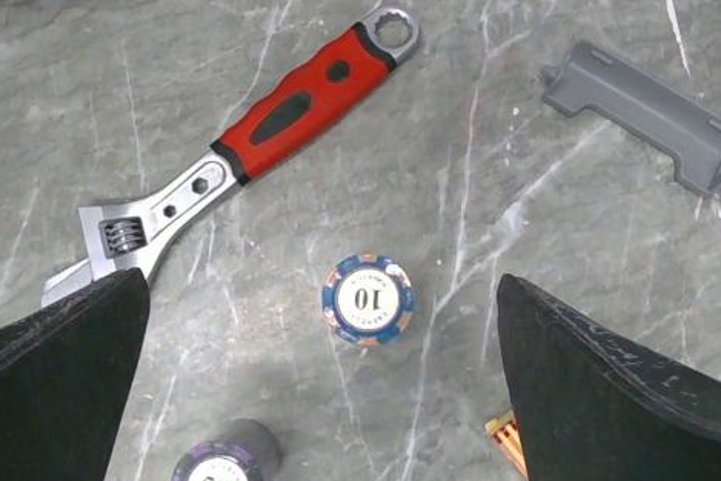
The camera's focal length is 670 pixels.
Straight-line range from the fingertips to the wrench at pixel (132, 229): 23 centimeters.
